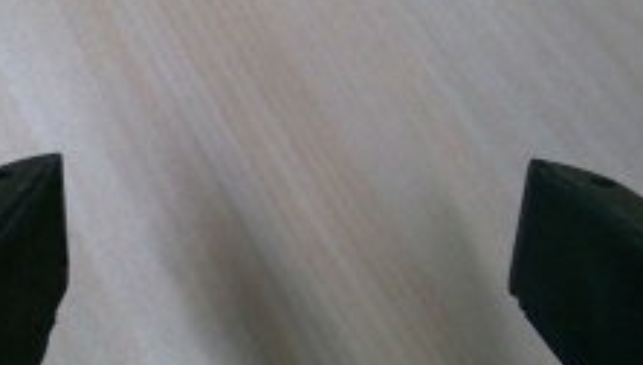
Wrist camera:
I need the actual distance from point <296, 299> to point <186, 13>, not the on-screen one. [centimetres] Number only. 6.6
How far are point <128, 354> and point <615, 36> from each other (centimetres)? Number only. 11.7
How far is point <638, 186> from where the picture was taken (centimetres)? Number only. 12.9
Compute the depth of point <302, 210> in camera coordinates. [centimetres] Number only. 13.0
